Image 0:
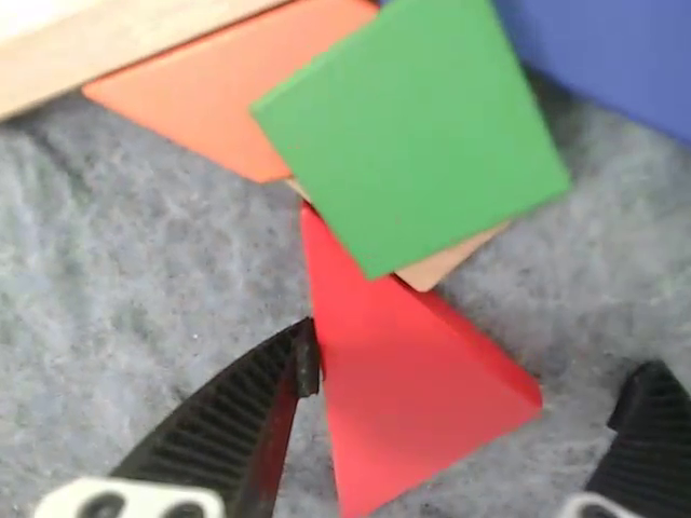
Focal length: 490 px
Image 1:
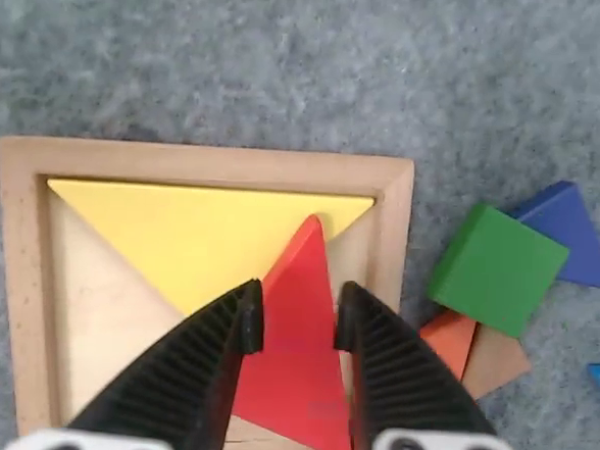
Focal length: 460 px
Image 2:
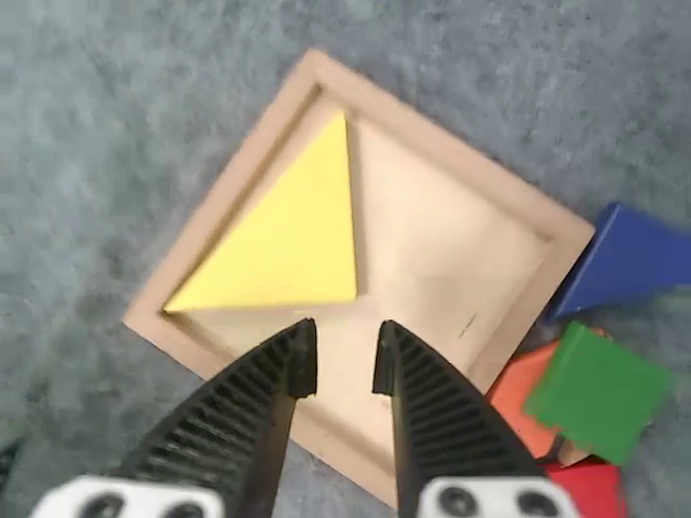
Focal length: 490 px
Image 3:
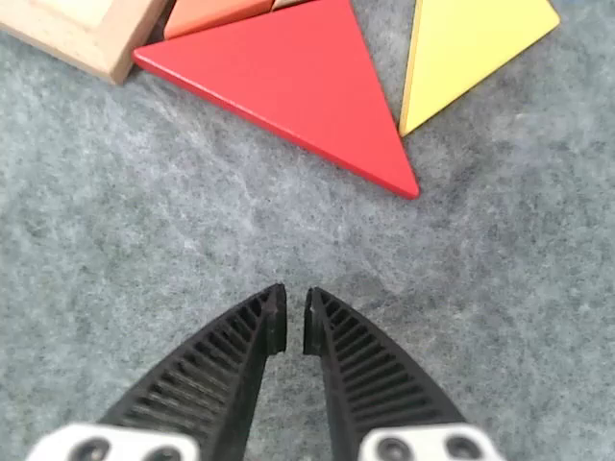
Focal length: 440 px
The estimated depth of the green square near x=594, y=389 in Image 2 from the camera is 17 cm.
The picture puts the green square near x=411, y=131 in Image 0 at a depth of 7 cm.
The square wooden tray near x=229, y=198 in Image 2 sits 19 cm from the camera.
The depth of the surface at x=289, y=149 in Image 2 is 19 cm.
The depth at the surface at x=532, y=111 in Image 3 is 15 cm.
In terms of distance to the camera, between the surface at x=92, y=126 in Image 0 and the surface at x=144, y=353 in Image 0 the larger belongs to the surface at x=144, y=353 in Image 0.
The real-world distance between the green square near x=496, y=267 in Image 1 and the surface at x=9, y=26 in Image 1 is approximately 16 cm.
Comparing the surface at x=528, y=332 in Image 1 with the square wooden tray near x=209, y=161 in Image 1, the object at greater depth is the surface at x=528, y=332 in Image 1.
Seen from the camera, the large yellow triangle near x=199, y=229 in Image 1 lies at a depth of 14 cm.
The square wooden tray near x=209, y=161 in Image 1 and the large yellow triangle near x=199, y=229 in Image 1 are 2 cm apart.
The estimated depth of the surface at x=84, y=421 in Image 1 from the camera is 8 cm.
